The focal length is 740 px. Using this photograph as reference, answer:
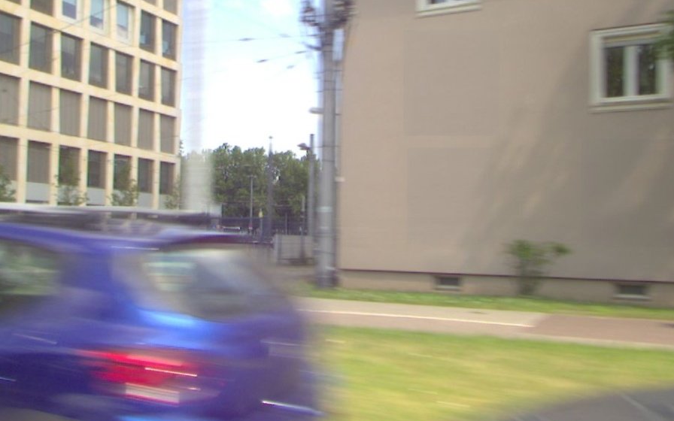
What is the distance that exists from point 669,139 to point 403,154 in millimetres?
6671

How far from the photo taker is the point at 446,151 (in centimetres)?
2114

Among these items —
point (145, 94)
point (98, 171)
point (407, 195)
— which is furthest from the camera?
point (145, 94)

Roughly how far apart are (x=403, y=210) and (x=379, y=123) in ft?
8.37

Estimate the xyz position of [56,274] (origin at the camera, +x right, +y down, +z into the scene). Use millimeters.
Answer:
(-1126, 245, 2858)

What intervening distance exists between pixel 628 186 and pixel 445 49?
5957 millimetres

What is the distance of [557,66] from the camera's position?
20070 millimetres

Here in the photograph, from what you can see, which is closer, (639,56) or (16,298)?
(16,298)

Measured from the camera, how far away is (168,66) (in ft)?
195

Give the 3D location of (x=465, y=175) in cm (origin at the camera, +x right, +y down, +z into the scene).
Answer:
(357, -95, 2147)

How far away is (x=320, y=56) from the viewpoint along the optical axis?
18228 millimetres

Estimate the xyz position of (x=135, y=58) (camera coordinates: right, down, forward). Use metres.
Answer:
(-15.45, -11.23, 55.31)

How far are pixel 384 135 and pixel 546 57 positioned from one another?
4.78 meters

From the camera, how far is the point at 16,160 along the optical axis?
4484cm

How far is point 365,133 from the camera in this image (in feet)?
72.5

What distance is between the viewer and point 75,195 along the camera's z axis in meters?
43.6

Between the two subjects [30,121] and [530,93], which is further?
[30,121]

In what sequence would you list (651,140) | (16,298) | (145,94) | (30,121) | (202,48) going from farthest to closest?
(145,94) → (30,121) → (651,140) → (202,48) → (16,298)

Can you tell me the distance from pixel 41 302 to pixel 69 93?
50.1m

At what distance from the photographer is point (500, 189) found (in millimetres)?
20513

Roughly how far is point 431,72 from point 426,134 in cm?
369

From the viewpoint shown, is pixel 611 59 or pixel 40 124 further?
pixel 40 124

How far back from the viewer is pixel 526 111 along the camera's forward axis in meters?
20.3
